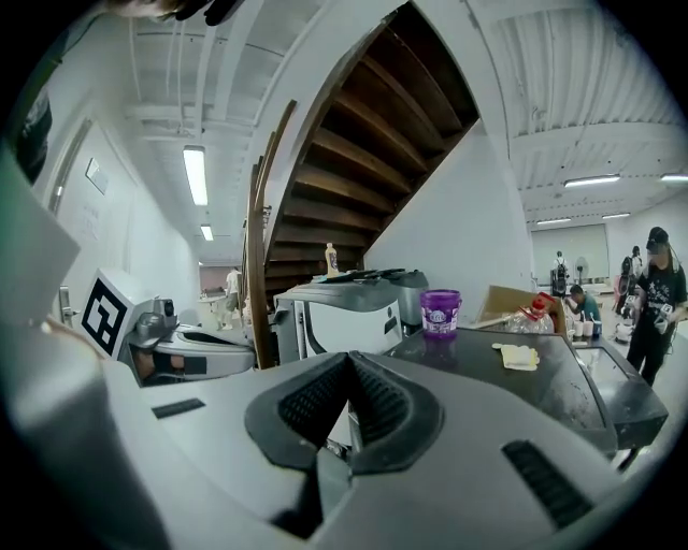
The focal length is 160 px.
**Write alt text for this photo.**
Fisheye view over a grey gripper toward a cluttered dark tabletop, with a brown staircase and people in a white room behind.

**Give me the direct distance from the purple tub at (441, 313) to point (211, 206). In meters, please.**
3.71 m.

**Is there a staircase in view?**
Yes, the underside of a dark brown staircase rises behind the work area.

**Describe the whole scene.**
A wide fisheye view shows a white room with bright ceiling lights and a dark staircase in the middle. Grey equipment and a dark tabletop holding a purple tub, a yellow cloth and a cardboard box are in front. Several people are in the background, including one in dark clothes and a cap standing on the right.

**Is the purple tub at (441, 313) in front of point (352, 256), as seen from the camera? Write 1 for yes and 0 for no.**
1

